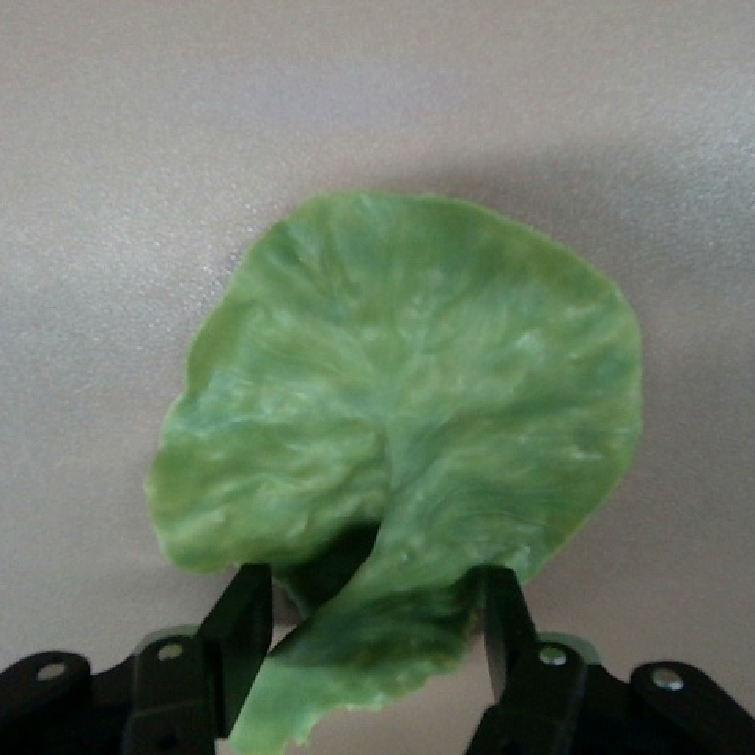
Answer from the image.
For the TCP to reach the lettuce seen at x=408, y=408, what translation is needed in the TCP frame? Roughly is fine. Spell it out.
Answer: one centimetre to the right, six centimetres up and two centimetres back
